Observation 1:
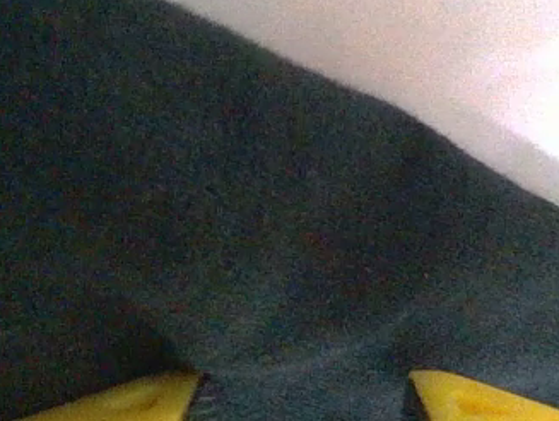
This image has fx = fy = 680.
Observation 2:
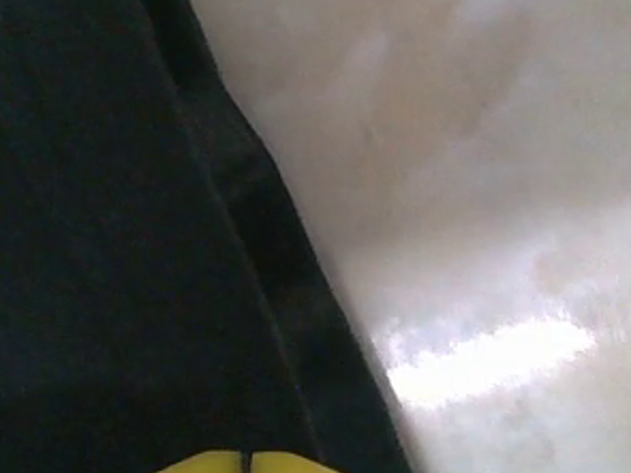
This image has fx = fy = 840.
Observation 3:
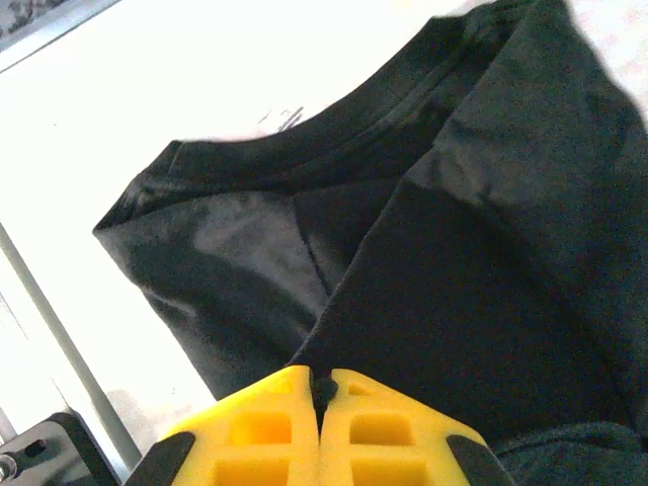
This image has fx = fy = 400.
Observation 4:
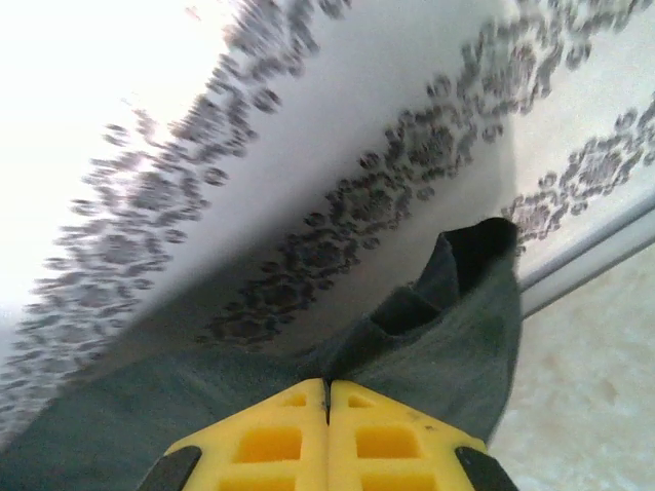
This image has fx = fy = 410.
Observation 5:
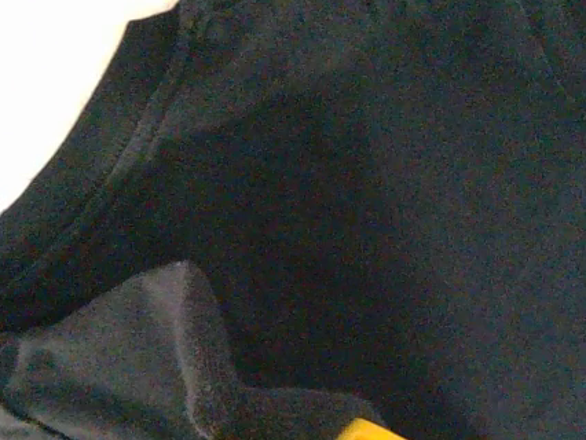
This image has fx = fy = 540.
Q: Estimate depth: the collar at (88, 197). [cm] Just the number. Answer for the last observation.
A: 20
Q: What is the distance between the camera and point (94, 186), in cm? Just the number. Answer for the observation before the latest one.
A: 24
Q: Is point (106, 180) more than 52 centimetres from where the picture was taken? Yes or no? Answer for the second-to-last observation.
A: No
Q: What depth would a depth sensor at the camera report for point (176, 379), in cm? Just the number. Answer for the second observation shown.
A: 12
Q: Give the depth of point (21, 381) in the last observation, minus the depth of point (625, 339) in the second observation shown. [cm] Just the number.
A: 6
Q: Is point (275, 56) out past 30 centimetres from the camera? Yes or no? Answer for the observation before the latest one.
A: No
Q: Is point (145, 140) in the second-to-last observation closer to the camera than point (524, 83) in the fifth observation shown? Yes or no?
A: Yes
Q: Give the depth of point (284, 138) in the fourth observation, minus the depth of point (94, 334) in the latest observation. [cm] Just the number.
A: 5
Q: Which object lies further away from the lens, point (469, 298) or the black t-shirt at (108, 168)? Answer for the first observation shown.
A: point (469, 298)
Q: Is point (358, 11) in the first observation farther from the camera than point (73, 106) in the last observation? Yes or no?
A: No
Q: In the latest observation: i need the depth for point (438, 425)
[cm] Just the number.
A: 24
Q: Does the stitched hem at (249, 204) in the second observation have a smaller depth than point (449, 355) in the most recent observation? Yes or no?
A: Yes
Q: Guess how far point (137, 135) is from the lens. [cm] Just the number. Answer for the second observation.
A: 11
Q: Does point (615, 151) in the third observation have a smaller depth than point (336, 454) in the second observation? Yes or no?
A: No
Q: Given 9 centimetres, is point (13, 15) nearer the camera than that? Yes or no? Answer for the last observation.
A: No
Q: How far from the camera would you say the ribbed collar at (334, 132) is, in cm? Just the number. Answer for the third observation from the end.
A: 20
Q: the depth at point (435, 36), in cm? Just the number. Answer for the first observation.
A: 8
